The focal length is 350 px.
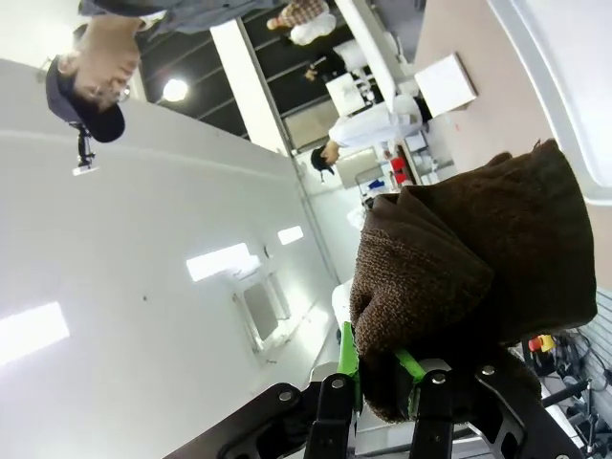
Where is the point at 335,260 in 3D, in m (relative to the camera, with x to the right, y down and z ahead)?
(0.635, 0.381, 6.466)

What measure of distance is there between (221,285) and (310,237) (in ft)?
10.47

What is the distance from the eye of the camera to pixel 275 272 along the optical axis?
4094 mm

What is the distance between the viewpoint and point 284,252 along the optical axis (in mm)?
4594

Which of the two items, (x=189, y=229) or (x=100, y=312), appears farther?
(x=189, y=229)

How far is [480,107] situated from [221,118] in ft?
22.27

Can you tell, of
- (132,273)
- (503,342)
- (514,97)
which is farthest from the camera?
(132,273)

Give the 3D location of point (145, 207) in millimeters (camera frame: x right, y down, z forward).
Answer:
(-1128, -240, 2363)

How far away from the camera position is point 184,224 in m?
2.77

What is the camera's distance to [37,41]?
243.5 centimetres

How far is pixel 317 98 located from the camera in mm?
6674

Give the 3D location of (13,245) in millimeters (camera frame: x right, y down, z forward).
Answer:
(-1379, 25, 1270)

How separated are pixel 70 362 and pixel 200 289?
1.33m

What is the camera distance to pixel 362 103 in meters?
4.84

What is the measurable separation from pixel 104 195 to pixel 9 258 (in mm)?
870

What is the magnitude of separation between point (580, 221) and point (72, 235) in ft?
6.83

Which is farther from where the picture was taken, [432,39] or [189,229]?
[189,229]

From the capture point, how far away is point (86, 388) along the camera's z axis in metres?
1.39

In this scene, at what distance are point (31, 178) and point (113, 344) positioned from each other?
1.03m

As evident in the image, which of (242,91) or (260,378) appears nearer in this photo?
(260,378)

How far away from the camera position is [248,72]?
6.47 meters

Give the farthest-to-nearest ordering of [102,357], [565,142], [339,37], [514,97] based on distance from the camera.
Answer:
[339,37] → [102,357] → [514,97] → [565,142]

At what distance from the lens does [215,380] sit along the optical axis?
235.4 centimetres
